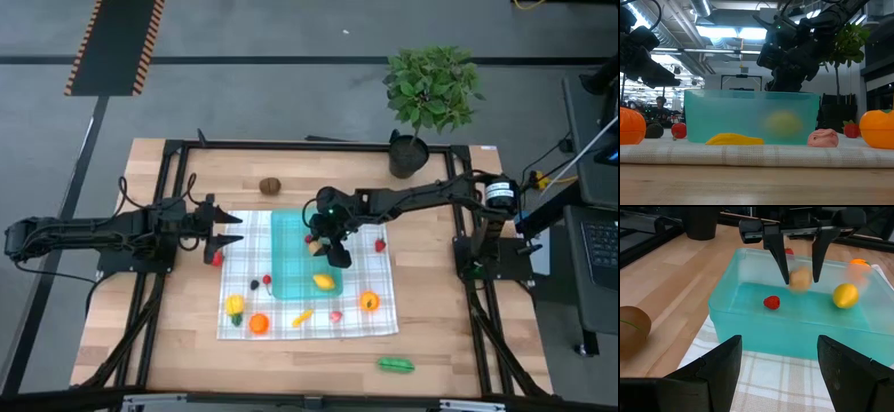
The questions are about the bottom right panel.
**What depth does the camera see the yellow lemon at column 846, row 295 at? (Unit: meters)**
~0.314 meters.

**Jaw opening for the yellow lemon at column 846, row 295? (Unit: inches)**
~1.6 inches.

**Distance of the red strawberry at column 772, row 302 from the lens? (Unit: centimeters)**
~30.4 centimeters.

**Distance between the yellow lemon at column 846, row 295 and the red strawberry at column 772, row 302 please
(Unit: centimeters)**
~12.7 centimeters.

